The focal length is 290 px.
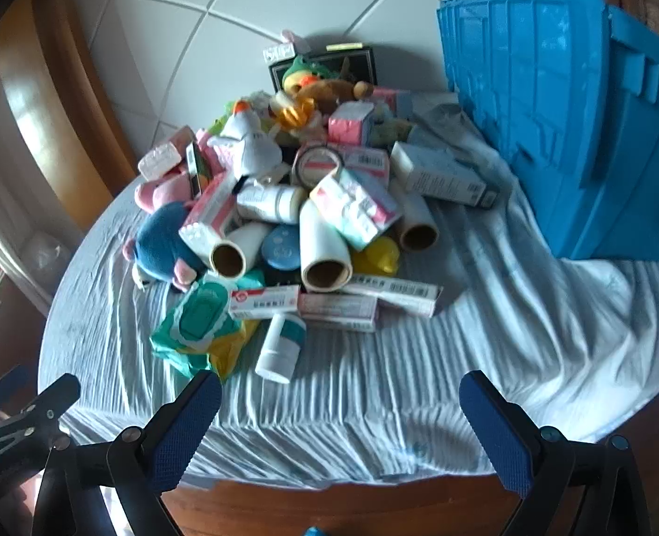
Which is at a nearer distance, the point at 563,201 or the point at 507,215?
the point at 563,201

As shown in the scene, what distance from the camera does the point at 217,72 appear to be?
71.2 centimetres

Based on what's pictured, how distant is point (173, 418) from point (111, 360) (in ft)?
1.094

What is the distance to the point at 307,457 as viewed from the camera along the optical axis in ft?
0.805

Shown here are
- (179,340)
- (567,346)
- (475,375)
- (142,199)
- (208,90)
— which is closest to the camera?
(475,375)

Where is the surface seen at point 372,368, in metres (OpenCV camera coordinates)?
(0.036, 0.085, 0.233)

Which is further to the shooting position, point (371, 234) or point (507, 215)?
point (507, 215)

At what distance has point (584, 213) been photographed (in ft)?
0.639

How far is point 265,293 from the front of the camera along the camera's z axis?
26.9 cm

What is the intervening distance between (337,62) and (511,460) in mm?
792

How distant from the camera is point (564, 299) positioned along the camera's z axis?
0.228 meters

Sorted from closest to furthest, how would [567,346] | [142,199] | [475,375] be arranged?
[475,375], [567,346], [142,199]

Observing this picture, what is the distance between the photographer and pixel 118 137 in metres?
0.743

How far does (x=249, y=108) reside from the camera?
1.122 feet

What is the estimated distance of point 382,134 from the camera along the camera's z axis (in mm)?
423

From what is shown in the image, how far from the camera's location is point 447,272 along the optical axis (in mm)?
282

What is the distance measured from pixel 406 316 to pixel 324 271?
0.088m

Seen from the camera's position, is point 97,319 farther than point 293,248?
Yes

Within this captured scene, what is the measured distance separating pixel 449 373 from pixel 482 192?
22.5cm

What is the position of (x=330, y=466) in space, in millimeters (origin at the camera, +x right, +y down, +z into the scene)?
(-1, 211, 257)

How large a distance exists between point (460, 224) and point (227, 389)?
31.2cm

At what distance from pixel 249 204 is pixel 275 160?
0.067m

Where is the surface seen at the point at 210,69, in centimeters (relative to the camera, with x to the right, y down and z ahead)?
(-37.9, -63.1, 70.0)
